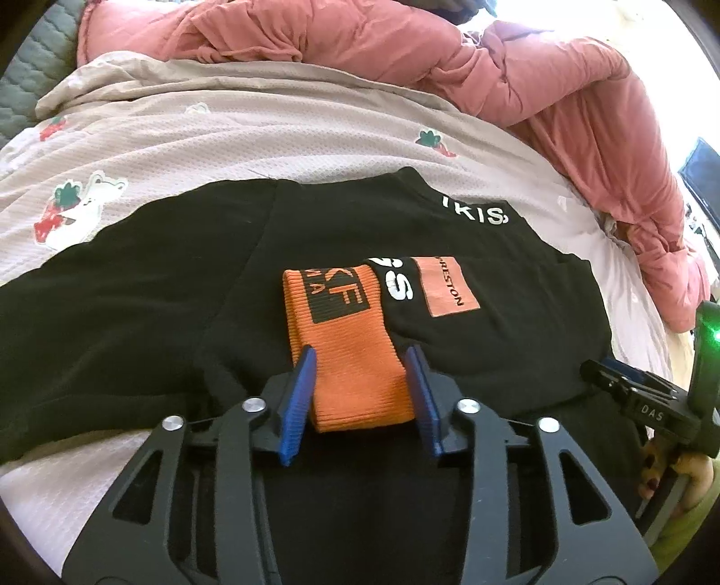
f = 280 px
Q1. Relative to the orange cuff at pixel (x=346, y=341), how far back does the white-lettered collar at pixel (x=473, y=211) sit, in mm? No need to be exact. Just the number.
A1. 120

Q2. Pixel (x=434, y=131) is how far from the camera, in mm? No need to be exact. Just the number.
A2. 349

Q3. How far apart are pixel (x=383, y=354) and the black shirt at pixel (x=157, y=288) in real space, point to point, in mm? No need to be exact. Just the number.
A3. 121

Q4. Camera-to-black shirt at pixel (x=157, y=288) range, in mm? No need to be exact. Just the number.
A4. 116

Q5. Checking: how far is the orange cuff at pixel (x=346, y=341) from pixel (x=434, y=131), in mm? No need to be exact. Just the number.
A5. 353

